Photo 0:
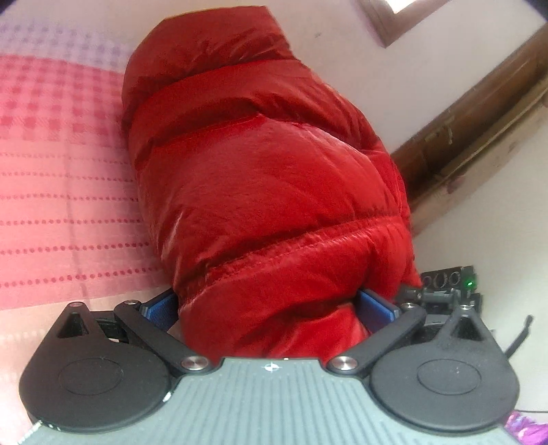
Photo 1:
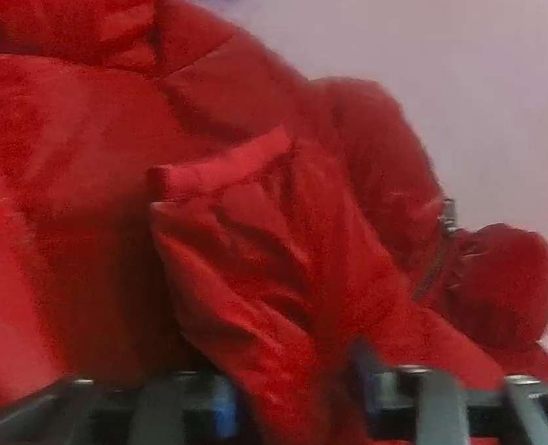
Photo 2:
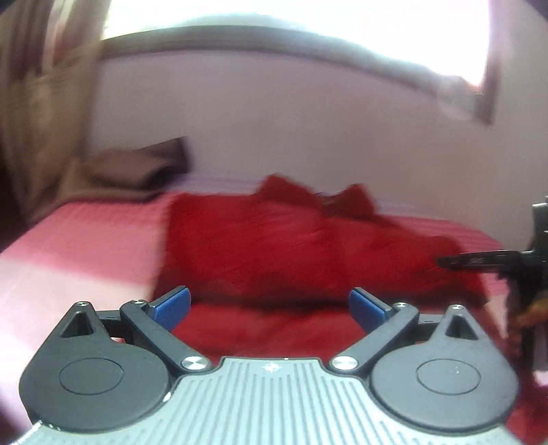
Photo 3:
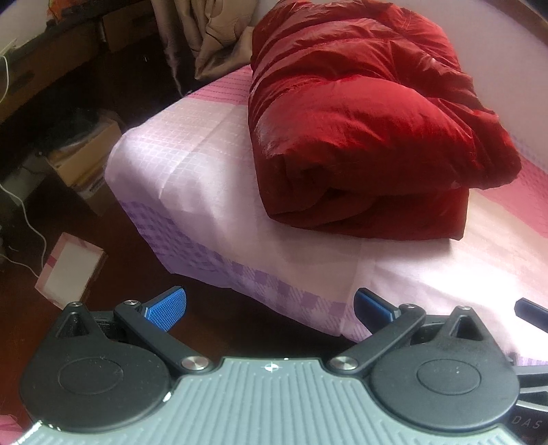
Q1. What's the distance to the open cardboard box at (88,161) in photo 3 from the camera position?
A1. 33.6 inches

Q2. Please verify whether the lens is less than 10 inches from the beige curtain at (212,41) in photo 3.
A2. No

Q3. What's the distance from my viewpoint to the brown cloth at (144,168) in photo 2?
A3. 20.2 inches

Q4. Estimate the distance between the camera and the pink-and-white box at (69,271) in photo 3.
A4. 30.3 inches

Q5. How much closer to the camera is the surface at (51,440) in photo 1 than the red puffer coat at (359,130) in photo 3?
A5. 3.7 inches

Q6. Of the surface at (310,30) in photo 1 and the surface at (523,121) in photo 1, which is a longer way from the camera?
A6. The surface at (310,30) in photo 1

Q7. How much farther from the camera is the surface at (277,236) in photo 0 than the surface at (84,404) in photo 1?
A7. 1.4 inches

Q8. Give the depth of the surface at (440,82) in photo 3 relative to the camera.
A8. 6.9 inches

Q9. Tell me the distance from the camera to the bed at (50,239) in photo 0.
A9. 4.7 inches

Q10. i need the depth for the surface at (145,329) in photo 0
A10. 2.9 inches

